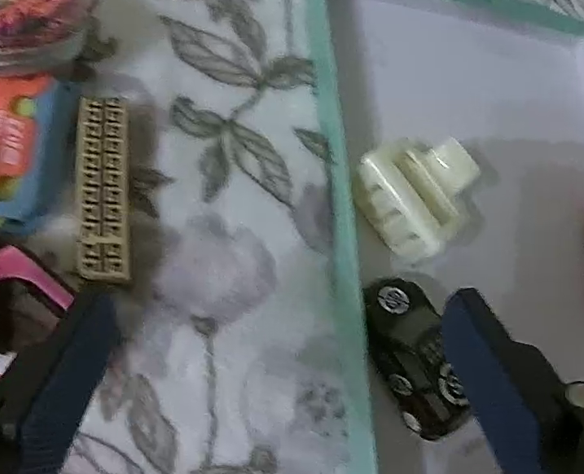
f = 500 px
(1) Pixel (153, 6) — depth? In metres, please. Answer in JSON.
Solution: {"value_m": 0.233}
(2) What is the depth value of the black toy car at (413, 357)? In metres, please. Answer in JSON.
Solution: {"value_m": 0.185}
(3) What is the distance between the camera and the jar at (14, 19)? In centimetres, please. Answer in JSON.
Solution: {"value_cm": 16.1}
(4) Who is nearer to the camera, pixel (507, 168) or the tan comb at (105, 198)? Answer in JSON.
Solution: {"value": "tan comb at (105, 198)"}
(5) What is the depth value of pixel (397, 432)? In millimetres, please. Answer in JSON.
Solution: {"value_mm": 198}
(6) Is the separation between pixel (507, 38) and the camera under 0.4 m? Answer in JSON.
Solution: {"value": true}
